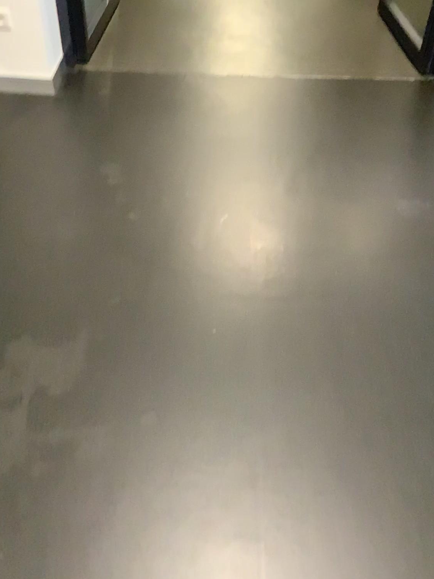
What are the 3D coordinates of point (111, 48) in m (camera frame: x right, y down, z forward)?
(-0.59, -1.34, 3.36)

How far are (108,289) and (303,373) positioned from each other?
2.21 ft

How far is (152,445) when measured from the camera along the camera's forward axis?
1585 millimetres

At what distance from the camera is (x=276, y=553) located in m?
1.41

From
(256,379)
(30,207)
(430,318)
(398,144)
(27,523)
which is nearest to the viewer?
(27,523)

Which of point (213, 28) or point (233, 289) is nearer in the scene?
point (233, 289)

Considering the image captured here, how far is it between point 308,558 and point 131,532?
0.40 m

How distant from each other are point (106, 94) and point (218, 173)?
87 centimetres

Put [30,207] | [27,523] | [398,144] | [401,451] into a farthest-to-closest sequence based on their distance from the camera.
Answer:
[398,144] → [30,207] → [401,451] → [27,523]

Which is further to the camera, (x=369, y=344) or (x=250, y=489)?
(x=369, y=344)

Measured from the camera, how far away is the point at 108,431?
1.61 metres

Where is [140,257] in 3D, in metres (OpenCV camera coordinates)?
(-0.26, -0.11, 2.09)

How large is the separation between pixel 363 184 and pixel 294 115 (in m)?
0.60

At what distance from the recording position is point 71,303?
76.1 inches

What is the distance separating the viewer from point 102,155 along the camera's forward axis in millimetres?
2530

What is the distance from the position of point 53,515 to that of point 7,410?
13.1 inches

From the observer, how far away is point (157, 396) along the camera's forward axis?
66.7 inches

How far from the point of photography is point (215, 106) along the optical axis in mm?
2887

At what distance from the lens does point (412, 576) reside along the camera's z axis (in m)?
1.38

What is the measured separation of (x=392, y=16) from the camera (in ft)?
12.1

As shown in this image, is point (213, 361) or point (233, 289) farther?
point (233, 289)

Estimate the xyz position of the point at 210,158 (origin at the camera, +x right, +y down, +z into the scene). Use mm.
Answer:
(-28, -543, 2535)

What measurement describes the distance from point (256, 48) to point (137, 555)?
2.81 metres
